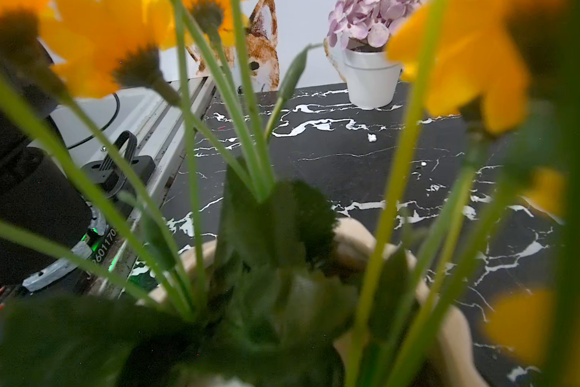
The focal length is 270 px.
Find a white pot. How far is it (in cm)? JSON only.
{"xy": [373, 73], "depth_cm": 27.7}
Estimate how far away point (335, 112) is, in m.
0.304
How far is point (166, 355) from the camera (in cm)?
7.8
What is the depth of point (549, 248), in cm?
15.8
